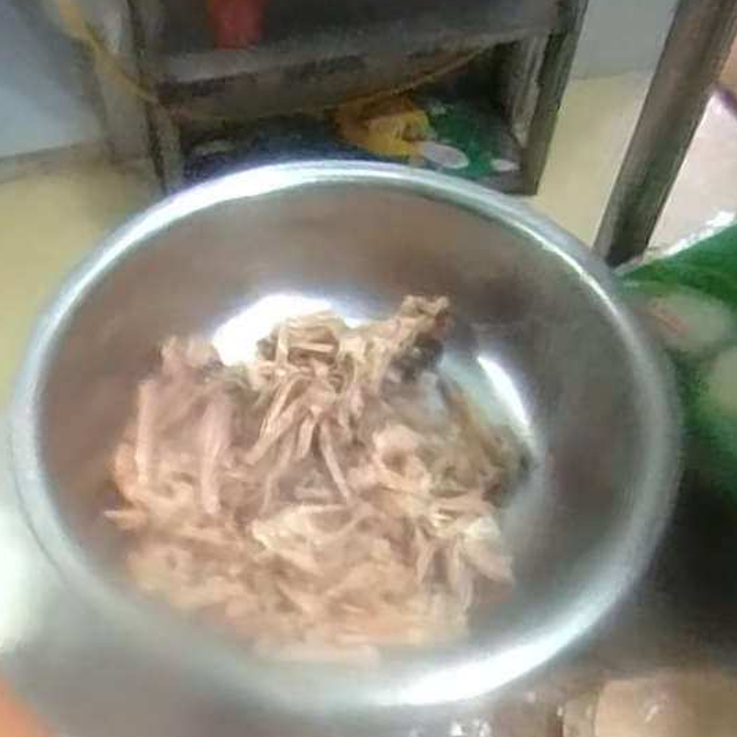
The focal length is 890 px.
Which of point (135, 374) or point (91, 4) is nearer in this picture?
point (135, 374)

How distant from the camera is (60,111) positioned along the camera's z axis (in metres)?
1.974

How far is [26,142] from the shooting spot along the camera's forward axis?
2.056m

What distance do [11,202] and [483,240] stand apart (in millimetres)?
1441

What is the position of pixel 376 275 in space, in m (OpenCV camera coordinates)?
(0.004, -0.070, 0.678)

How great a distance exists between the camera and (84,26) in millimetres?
1826

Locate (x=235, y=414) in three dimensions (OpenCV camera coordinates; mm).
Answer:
(-91, 32, 594)

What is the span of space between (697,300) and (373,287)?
0.225 metres

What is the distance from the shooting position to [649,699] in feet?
1.406

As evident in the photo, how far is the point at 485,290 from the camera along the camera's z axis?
25.39 inches

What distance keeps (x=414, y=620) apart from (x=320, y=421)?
0.133 meters

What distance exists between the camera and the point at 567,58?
1617 millimetres

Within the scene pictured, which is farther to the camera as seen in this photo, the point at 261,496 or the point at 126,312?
the point at 126,312

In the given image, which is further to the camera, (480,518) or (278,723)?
(480,518)

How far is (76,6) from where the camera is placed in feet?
5.871

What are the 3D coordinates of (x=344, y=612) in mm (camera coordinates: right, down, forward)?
(-15, 144, 523)

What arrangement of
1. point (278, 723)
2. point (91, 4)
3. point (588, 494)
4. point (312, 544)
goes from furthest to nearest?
point (91, 4)
point (588, 494)
point (312, 544)
point (278, 723)

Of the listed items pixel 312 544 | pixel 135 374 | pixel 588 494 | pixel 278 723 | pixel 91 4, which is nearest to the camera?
pixel 278 723

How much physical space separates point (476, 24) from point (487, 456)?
1.150 meters

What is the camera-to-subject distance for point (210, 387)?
24.43 inches

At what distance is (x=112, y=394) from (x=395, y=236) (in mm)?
244

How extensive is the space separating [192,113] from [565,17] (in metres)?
0.675

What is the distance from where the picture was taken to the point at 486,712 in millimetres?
437
